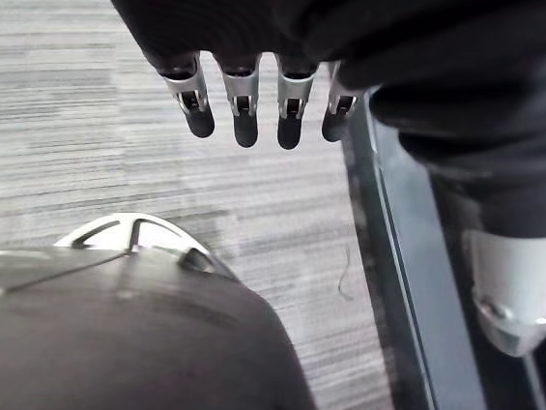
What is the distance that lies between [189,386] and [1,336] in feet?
0.263

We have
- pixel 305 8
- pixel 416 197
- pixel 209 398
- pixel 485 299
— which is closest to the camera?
pixel 305 8

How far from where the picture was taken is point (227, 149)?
62.8 centimetres

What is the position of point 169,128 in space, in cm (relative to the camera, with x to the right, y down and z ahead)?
(-21.2, -15.8, 61.2)

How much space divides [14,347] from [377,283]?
617 mm

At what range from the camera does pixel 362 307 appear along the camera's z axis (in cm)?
61.2

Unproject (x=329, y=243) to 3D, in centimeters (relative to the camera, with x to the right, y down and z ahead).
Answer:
(12.1, 8.2, 62.8)

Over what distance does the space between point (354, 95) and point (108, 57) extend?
65.9 centimetres

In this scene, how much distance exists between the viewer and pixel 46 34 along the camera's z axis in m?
0.593

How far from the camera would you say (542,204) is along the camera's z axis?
68 mm

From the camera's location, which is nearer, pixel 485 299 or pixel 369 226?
pixel 485 299

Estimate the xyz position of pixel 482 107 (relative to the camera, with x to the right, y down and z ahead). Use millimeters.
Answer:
(42, -19, 59)

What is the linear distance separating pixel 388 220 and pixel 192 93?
50.9 centimetres

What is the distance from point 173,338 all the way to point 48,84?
0.650 meters

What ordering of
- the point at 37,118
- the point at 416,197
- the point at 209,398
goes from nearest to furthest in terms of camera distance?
the point at 209,398 → the point at 416,197 → the point at 37,118

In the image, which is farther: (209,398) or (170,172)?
(170,172)

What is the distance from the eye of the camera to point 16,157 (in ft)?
1.806

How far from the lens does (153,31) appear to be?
0.259ft

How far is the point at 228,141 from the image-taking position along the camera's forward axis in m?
0.630

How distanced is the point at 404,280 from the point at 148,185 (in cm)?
51.0

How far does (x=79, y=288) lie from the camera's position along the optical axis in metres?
0.179

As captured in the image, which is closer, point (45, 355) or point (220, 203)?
point (45, 355)

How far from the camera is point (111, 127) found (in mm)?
590
